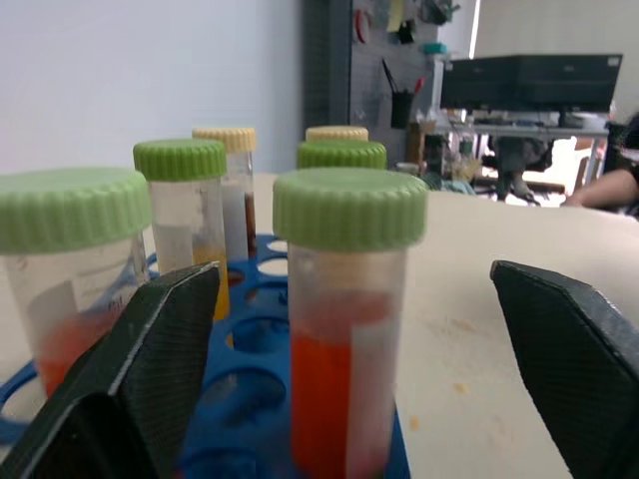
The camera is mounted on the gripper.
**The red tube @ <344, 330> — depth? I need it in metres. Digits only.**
0.092

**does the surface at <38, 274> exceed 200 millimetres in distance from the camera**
no

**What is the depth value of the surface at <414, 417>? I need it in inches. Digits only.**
7.0

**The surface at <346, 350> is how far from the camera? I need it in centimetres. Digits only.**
9.3

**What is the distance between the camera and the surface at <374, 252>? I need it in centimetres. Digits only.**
8.3

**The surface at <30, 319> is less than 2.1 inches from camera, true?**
no

